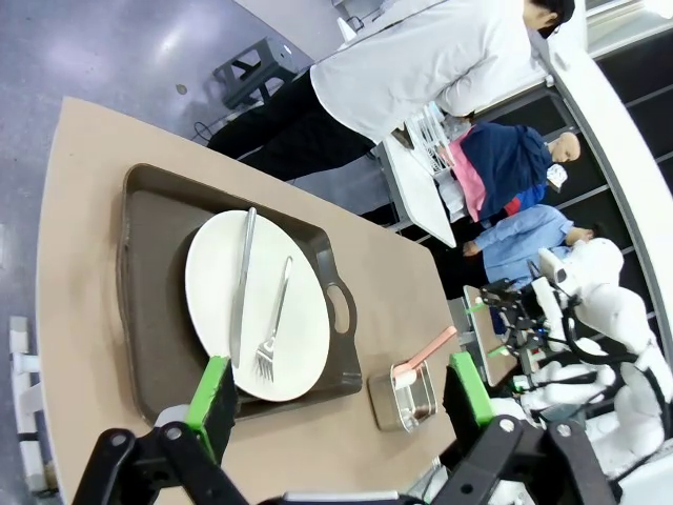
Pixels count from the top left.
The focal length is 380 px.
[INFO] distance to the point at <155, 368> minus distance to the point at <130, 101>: -1.093m
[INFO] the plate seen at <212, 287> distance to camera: 0.429m
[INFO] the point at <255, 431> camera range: 0.416m
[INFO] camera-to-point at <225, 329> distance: 0.425m
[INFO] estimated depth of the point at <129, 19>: 1.547m
